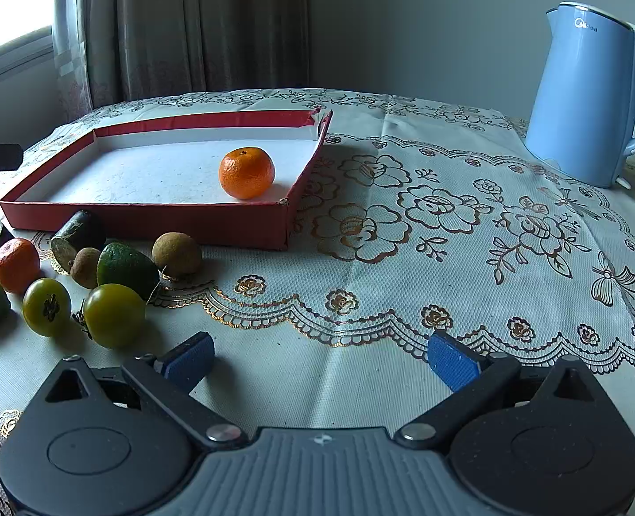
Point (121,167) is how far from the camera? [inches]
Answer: 12.4 inches
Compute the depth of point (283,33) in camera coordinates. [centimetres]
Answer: 103.4 centimetres
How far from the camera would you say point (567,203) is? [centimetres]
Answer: 25.9 centimetres
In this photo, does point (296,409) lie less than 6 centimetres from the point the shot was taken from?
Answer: nope
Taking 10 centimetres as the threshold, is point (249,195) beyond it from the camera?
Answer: yep
